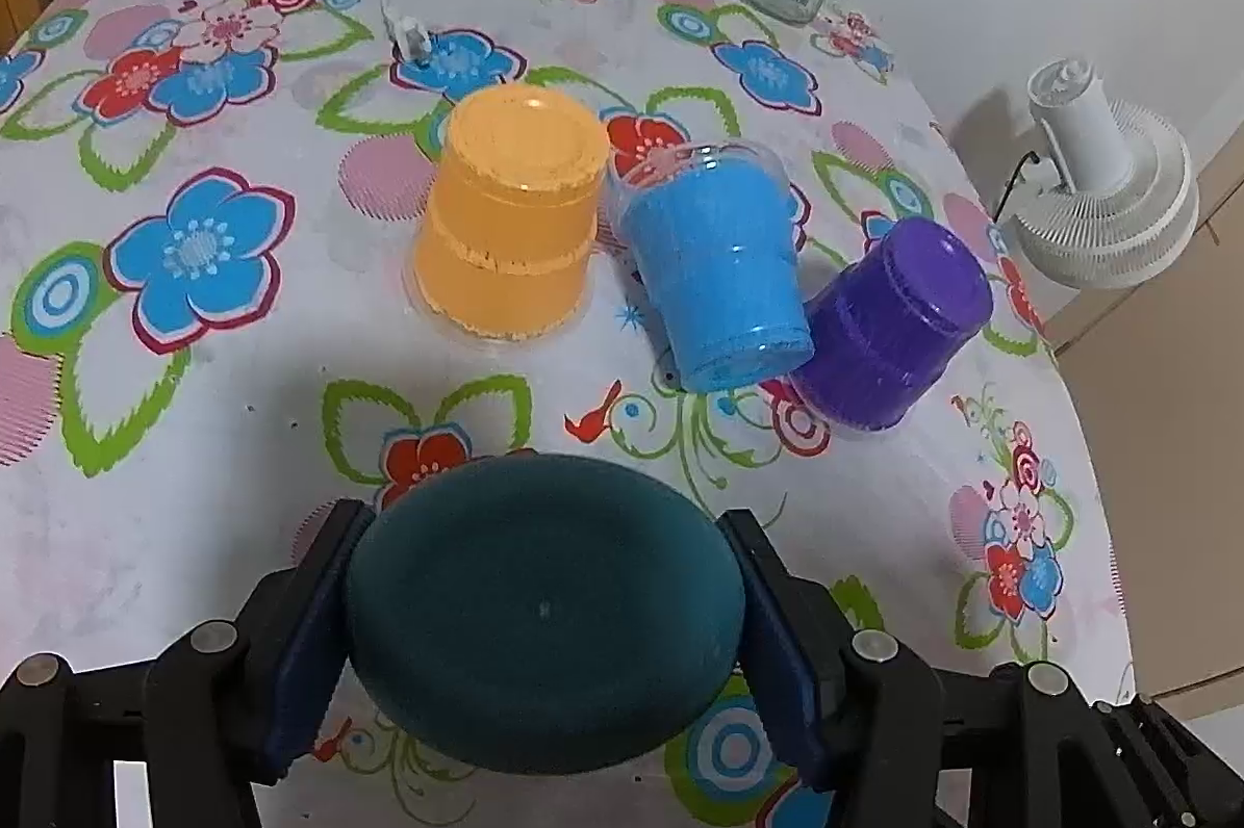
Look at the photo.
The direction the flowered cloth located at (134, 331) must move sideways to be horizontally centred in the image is right.
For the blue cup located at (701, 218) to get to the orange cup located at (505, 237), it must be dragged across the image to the left.
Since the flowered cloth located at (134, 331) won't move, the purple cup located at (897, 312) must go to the left in the image to meet it.
